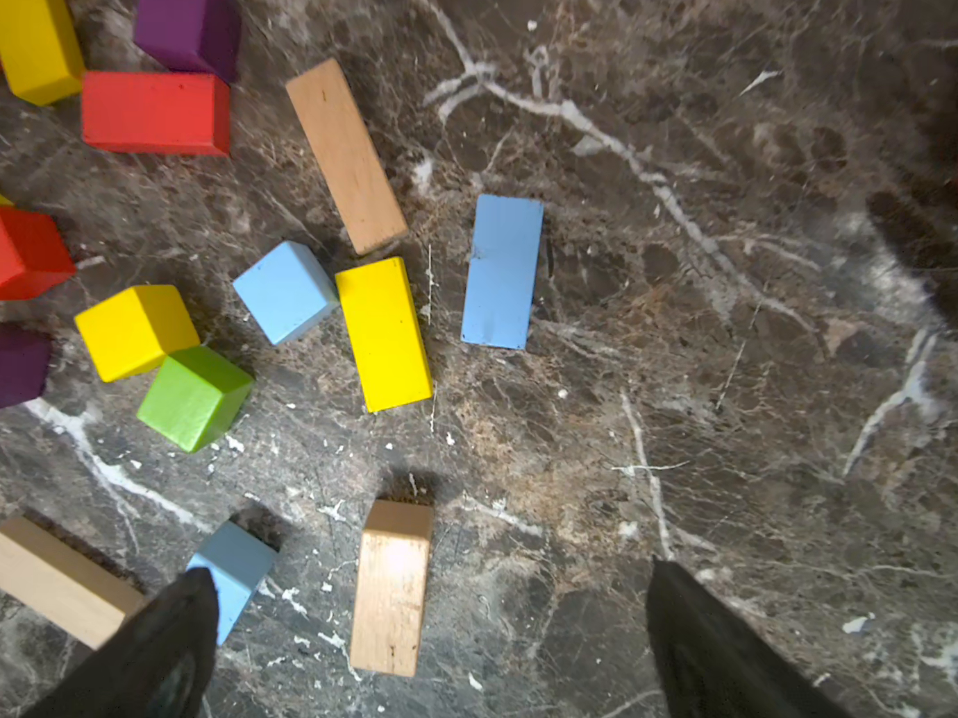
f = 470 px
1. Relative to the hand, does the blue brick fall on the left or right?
right
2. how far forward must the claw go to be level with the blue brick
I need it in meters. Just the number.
0.127
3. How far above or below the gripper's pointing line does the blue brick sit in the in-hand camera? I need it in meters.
up 0.017
